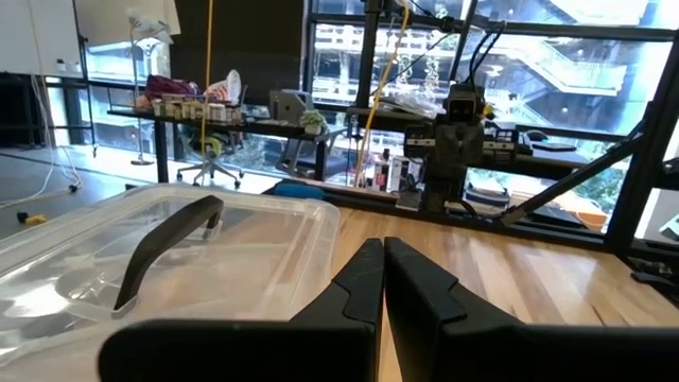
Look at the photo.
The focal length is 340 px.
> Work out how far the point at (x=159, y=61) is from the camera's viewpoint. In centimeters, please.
422.0 centimeters
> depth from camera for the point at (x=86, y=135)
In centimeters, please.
468.7 centimeters
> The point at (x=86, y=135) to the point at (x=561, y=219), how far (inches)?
223.5 inches
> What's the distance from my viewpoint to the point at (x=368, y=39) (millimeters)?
1240 millimeters
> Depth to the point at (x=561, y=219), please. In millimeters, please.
830 millimeters
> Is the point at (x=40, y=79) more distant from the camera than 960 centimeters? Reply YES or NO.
NO
